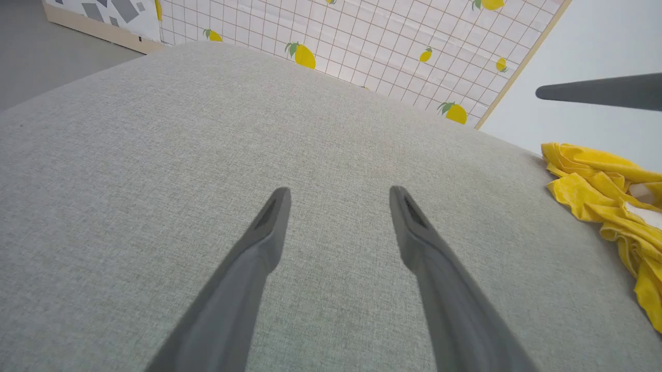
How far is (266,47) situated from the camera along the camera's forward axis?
0.877m

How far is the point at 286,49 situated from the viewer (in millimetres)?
875

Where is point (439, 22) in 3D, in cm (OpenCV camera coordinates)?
(32.5, -46.0, 73.9)

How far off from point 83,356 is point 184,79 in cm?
26.8

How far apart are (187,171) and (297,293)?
12.2 centimetres

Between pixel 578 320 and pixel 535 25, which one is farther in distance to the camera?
pixel 535 25

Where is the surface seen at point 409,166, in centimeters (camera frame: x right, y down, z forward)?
(8.2, -1.1, 26.2)

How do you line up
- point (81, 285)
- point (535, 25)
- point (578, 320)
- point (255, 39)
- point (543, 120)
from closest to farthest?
point (81, 285) → point (578, 320) → point (535, 25) → point (255, 39) → point (543, 120)

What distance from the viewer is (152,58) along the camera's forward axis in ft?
1.057

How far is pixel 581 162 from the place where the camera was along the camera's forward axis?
0.337 meters

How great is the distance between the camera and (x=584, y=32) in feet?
2.635

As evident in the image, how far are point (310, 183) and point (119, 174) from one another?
0.138m

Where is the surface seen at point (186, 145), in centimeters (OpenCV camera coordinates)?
(-11.9, -2.5, 20.8)

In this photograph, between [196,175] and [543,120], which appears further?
[543,120]

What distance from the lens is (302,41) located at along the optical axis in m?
0.847

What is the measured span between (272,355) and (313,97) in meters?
0.276

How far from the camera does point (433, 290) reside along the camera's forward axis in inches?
2.59

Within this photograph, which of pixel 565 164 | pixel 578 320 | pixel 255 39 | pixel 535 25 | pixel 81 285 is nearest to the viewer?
pixel 81 285

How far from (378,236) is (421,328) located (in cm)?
6.5

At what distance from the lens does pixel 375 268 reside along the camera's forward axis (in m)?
0.172

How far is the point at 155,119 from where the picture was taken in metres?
0.222

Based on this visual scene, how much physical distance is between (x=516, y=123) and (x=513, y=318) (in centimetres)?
113.4

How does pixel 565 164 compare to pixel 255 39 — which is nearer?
pixel 565 164
